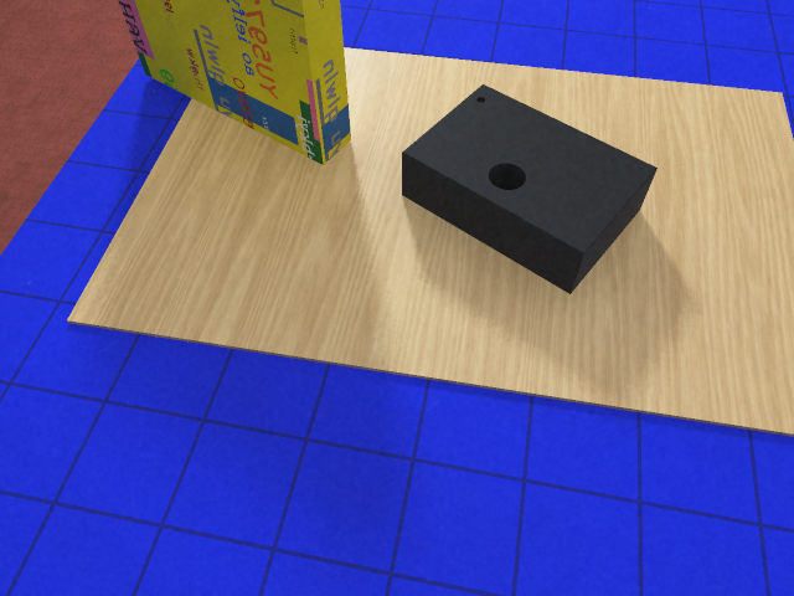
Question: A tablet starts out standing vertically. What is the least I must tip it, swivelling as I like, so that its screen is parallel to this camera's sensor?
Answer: 54 degrees

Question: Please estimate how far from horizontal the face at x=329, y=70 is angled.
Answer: 90 degrees

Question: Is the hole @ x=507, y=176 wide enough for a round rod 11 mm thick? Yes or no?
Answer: Yes

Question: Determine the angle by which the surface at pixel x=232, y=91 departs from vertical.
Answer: 0 degrees

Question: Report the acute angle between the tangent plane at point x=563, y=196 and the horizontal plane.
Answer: 0 degrees

